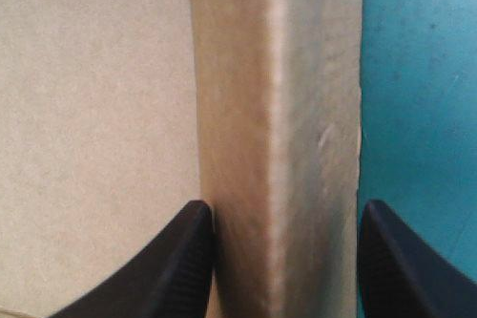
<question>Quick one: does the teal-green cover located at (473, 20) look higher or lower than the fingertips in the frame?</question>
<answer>Higher.</answer>
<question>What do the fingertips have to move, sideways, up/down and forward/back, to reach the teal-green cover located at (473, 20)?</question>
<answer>6.1 centimeters right, 4.7 centimeters up, 5.0 centimeters forward.</answer>
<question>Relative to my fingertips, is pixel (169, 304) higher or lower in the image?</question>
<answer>Lower.</answer>
